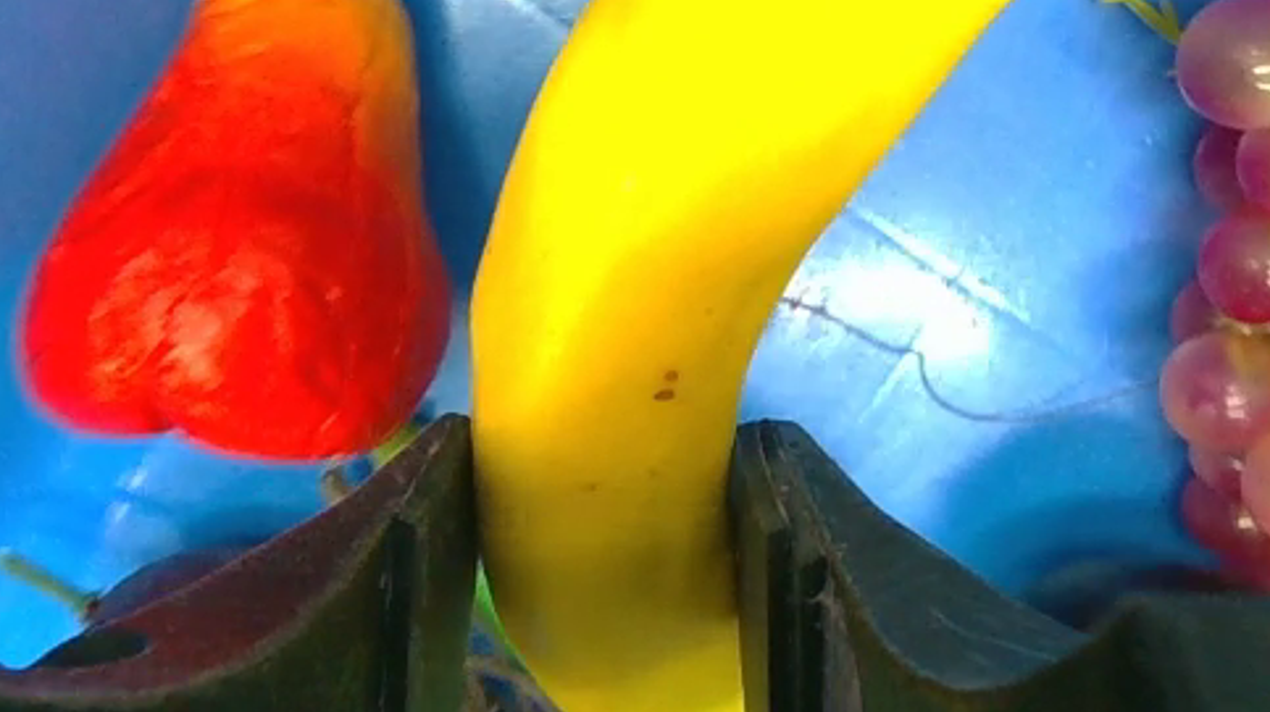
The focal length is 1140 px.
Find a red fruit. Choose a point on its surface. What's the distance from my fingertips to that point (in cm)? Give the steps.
Where the fingertips would meet: pixel (611, 440), depth ≈ 14.9 cm
Red fruit: pixel (248, 206), depth ≈ 14.5 cm
Ahead = object depth - fingertip depth = 14.5 - 14.9 = -0.4 cm
Right of the fingertips ≈ -4.6 cm
Down from the fingertips ≈ -3.0 cm
Total distance = √(ahead² + right² + down²) = √((-0.4)² + (-4.6)² + (-3.0)²) = 5.5 cm
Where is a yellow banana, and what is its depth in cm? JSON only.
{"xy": [742, 114], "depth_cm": 10.2}
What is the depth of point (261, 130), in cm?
15.0
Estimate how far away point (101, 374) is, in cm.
14.5
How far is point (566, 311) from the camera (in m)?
0.115
